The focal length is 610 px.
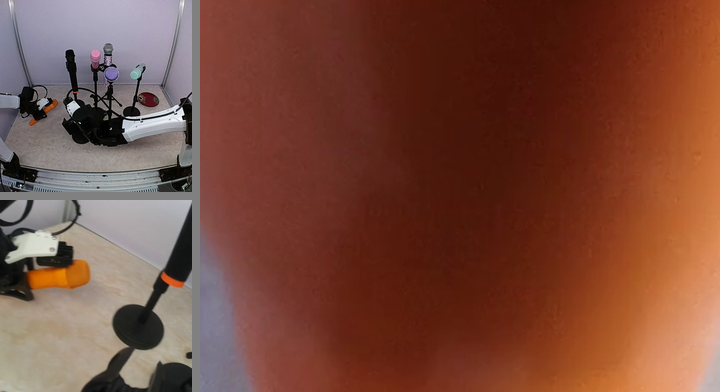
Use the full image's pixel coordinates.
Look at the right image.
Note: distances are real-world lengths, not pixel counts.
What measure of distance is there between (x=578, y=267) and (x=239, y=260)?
8.1 centimetres

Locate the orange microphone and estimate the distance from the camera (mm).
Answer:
(496, 193), 132 mm

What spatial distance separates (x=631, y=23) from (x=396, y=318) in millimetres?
84

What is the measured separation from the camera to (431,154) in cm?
13.4

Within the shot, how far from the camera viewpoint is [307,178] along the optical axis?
0.142 meters

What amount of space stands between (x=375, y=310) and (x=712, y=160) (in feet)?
0.272

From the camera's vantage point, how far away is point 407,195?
0.443 ft

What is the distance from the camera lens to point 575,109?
0.129 m

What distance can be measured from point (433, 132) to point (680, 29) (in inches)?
2.38

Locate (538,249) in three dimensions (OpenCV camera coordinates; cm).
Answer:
(1.7, 1.2, 13.1)

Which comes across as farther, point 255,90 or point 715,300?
point 255,90

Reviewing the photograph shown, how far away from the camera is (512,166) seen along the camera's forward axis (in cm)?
13.1

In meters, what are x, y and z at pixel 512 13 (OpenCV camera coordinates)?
(0.012, -0.040, 0.129)

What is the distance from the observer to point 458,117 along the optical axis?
13.2cm

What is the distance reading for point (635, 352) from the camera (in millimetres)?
127

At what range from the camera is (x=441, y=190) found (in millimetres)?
134
